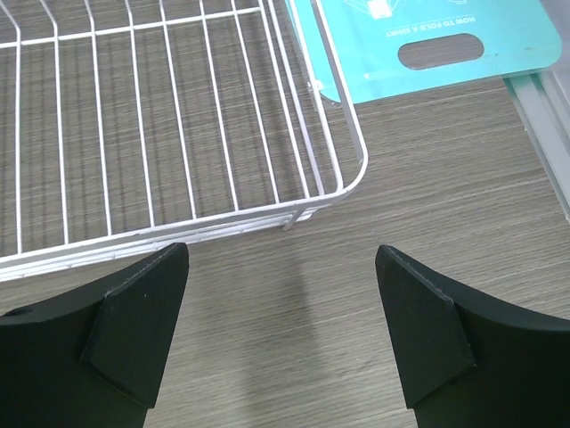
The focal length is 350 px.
**Please report the distance between the lens and the point at (394, 69). (Unit: mm)**
311 mm

**How much distance lies between the point at (396, 236) and the point at (398, 205), point to point in mm?**
25 mm

**Estimate depth: the point at (398, 205). (Unit: mm)**
275 mm

**distance camera the point at (535, 140)
(Unit: mm)**
307 mm

**Find out if the point at (396, 236) is farther than 400 mm from the camera
(Y/N)**
N

